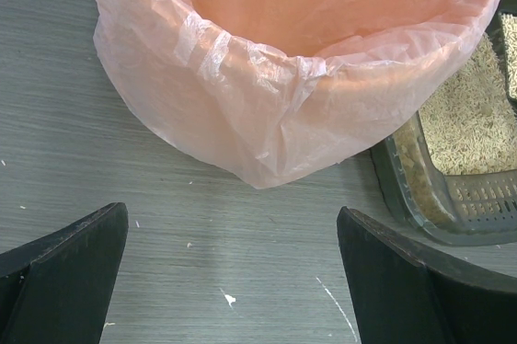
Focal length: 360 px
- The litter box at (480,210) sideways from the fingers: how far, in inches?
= right: 9.6
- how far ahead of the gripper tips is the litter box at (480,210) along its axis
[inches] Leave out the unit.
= 4.4
